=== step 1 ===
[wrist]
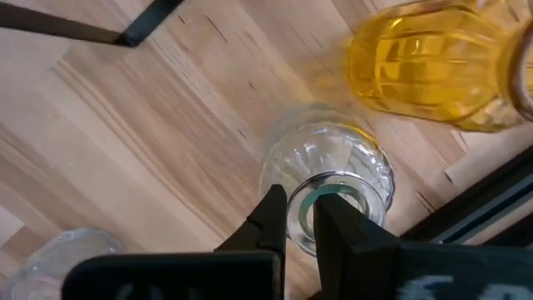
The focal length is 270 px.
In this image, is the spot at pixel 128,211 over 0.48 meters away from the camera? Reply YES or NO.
NO
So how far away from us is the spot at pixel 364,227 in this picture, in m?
0.070
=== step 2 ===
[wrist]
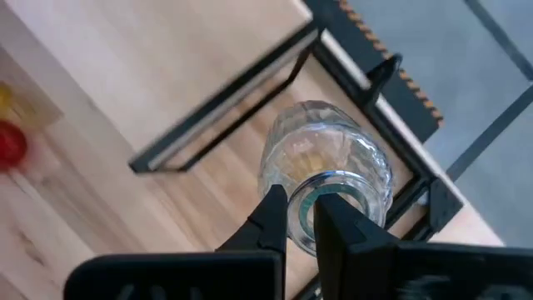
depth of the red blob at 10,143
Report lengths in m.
0.323
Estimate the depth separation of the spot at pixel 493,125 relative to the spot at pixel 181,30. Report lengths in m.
1.134
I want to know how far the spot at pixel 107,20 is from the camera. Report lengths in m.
0.232
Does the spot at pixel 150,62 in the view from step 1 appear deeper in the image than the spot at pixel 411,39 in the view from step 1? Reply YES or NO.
YES
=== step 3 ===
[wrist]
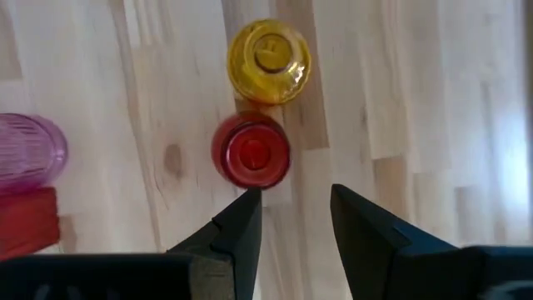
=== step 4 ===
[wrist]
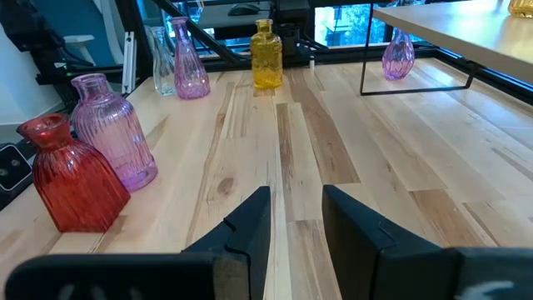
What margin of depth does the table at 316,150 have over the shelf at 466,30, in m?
0.108
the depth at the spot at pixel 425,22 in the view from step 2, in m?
1.363
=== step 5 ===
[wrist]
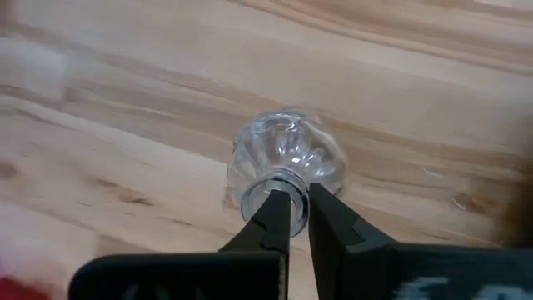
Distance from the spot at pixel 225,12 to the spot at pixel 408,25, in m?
0.112
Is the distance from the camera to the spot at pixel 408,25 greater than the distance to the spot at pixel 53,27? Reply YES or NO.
NO
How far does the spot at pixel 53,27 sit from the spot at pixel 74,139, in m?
0.084
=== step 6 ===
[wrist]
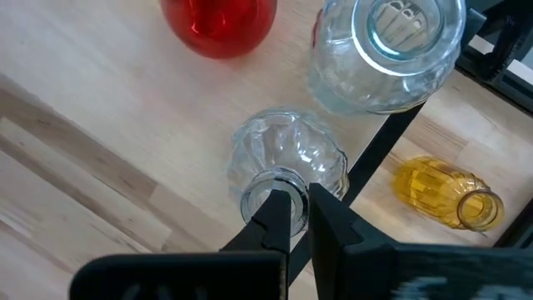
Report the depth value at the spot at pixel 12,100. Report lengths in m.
0.366
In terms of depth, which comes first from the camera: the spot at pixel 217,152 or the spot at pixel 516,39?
spot at pixel 217,152
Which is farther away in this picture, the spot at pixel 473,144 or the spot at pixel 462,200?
spot at pixel 473,144
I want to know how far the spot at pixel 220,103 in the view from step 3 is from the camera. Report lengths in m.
0.259
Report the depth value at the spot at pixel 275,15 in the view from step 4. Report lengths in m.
0.596
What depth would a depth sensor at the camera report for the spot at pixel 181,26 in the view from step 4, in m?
0.498
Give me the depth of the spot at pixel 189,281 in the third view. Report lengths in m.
0.036
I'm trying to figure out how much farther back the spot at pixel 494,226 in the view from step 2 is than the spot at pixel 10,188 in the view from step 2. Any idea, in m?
1.020
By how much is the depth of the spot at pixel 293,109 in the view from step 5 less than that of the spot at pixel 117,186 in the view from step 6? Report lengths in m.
0.187
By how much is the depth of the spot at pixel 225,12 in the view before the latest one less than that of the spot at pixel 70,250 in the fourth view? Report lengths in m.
0.076
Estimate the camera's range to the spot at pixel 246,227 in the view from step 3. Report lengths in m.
0.071
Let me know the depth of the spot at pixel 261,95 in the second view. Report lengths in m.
0.395
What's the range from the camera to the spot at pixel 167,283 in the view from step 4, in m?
0.036
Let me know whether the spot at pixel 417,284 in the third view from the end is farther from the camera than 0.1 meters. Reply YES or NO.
NO
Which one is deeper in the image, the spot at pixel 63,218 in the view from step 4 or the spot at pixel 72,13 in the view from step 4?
spot at pixel 72,13 in the view from step 4
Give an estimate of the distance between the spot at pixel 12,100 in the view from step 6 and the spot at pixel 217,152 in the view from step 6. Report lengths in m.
0.363
